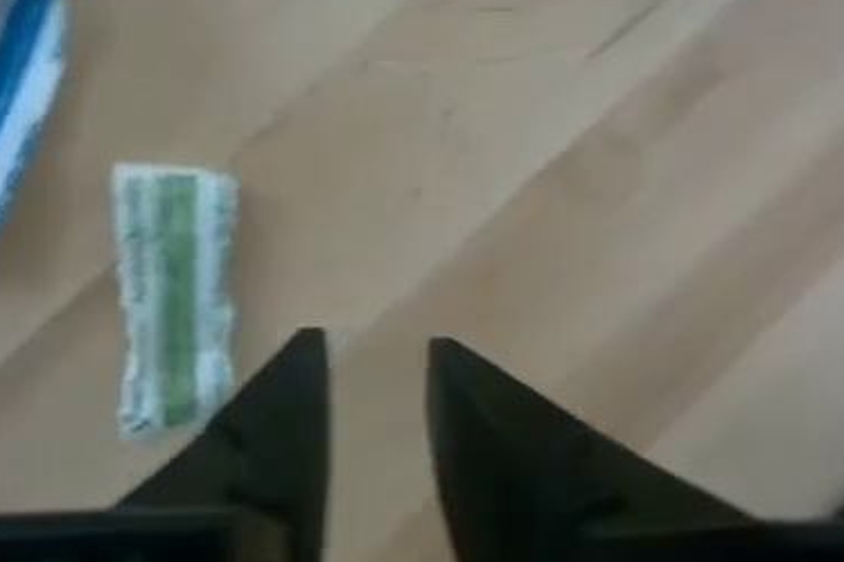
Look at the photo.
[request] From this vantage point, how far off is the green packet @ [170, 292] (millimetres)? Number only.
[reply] 141
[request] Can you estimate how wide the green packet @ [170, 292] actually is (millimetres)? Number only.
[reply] 22
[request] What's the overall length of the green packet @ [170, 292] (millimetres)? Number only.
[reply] 54
